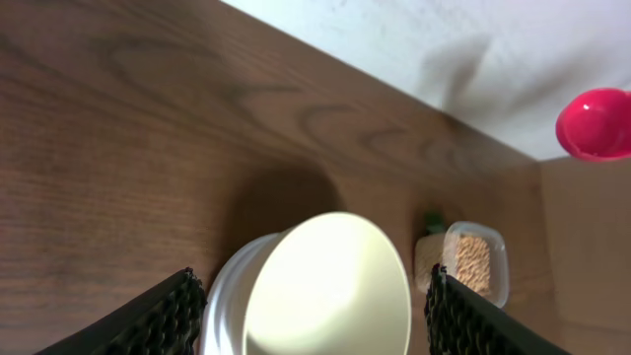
Q1. Robot, how far forward along the tool axis is the red plastic scoop from your fingertips in inches?
A1. Estimated 8.5 inches.

Q2. Check whether the red plastic scoop lies right of the TCP.
A2. yes

